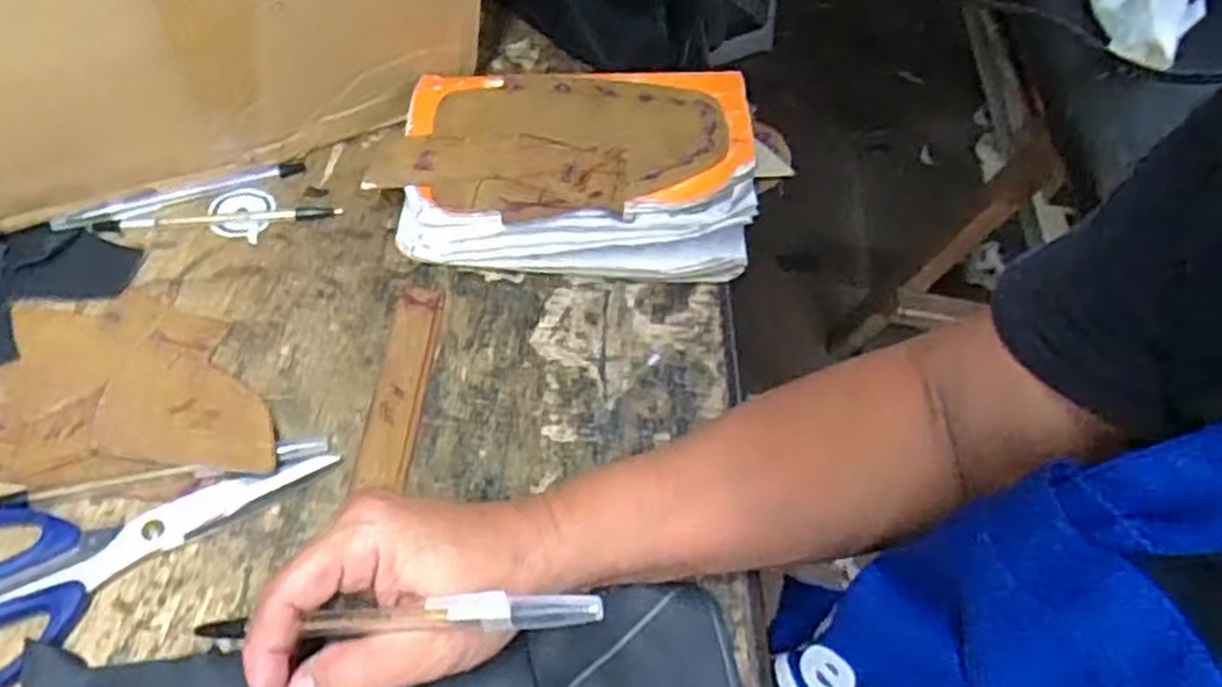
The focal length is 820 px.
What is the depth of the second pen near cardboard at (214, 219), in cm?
48.9
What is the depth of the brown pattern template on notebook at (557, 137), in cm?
47.3
